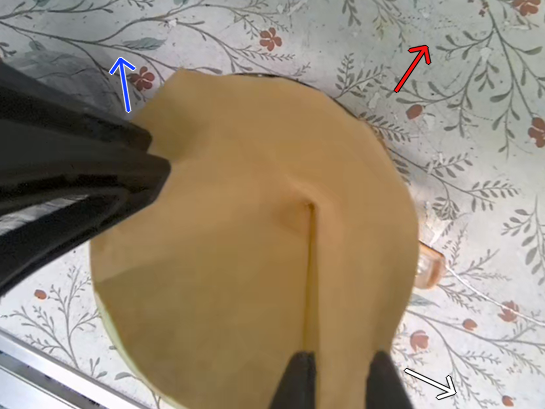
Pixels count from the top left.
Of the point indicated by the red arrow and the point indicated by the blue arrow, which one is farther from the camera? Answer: The point indicated by the blue arrow.
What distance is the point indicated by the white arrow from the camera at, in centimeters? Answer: Around 27.7 cm.
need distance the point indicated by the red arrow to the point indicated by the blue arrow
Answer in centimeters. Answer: Around 19.9 cm.
